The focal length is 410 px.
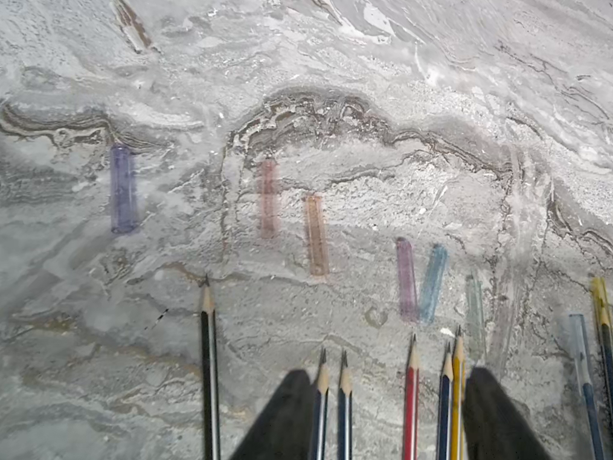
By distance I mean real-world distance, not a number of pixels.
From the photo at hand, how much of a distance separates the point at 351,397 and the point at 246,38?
23.0 centimetres

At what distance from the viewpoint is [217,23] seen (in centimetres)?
29.0

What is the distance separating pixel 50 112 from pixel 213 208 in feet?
0.326

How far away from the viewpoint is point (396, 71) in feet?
1.016

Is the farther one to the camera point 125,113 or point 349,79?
point 349,79

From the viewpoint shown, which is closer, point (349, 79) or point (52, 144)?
point (52, 144)

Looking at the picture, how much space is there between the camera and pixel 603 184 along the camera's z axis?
319mm

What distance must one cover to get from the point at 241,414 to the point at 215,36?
221 millimetres

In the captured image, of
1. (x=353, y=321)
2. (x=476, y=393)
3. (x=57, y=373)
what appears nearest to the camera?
(x=476, y=393)

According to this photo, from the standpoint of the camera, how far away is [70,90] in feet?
0.844

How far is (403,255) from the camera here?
26.4 centimetres

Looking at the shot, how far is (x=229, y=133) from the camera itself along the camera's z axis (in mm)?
268

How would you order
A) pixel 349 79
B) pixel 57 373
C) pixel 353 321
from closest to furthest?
pixel 57 373 < pixel 353 321 < pixel 349 79

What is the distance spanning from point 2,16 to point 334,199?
21.6cm

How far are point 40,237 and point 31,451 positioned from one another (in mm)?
87

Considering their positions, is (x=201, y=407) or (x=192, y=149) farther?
(x=192, y=149)

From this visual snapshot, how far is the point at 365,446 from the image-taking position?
22.9 centimetres

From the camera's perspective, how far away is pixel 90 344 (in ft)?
0.734

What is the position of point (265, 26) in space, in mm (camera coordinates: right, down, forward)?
(-29, -142, 297)

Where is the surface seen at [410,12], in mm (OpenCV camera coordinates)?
(93, -184, 335)

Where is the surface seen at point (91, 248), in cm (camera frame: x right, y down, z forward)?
(-10.4, 0.6, 23.6)

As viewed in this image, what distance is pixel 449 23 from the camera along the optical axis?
0.341 m

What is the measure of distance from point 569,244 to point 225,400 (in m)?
0.262
